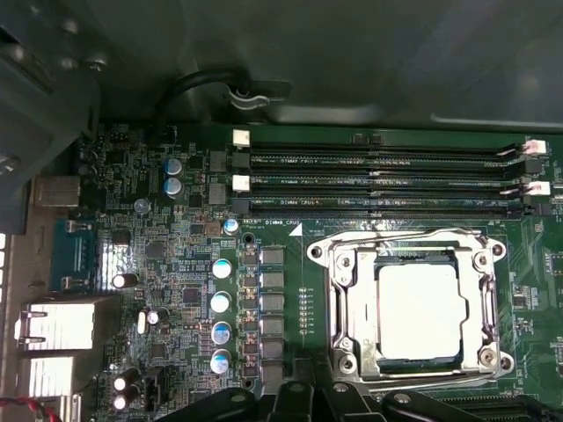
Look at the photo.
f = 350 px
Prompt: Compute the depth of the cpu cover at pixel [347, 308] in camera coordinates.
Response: Maybe 0.161 meters.

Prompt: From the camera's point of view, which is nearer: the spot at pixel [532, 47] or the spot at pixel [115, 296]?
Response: The closer one is the spot at pixel [532, 47].

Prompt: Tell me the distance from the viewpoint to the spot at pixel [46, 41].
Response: The camera is 0.093 meters from the spot at pixel [46, 41].

